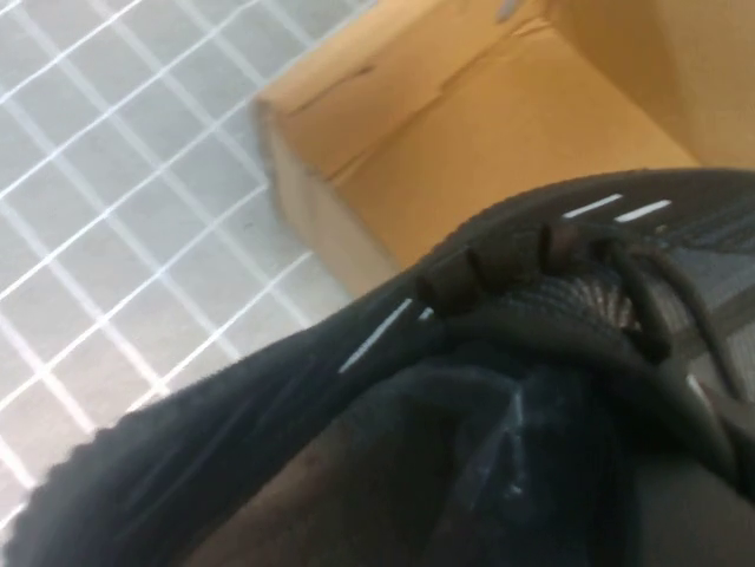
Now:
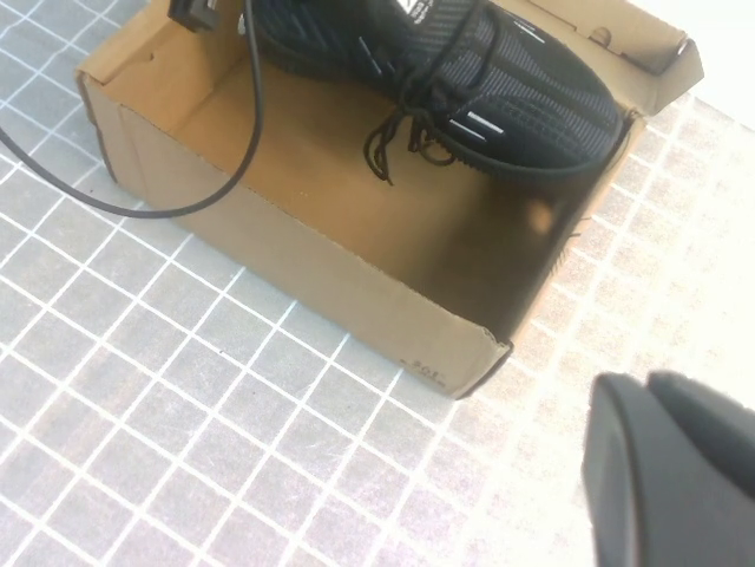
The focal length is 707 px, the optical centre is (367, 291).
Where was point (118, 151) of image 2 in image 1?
[292, 204]
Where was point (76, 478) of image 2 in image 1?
out of view
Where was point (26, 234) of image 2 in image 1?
[153, 272]
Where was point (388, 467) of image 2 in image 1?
out of view
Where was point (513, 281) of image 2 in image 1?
out of view
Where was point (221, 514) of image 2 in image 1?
out of view
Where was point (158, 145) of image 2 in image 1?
[352, 238]
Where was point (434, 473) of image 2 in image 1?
out of view
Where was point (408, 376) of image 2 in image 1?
out of view
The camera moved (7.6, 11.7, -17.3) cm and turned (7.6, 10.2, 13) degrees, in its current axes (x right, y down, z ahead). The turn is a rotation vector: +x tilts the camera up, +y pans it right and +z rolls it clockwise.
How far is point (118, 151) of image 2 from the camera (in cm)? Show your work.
In image 1: (292, 204)
Lens distortion: small
Without the rotation = (292, 204) rotated by (-7.6, -10.2, -13) degrees = (155, 330)
Shift in y = 330 - 151 = 179 px
Pixels from centre = 330 - 291 = 39 px
Depth = (focal length · move down - pixels from centre · move ahead) / shift = (707 · 11.7 - 39 · (-17.3)) / 179 = (8271.9 - (-674.7)) / 179 = 8946.6 / 179 = 50.0 cm
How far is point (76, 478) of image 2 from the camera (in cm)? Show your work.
In image 1: out of view, so can't triangulate
Depth ≈ 47.4 cm
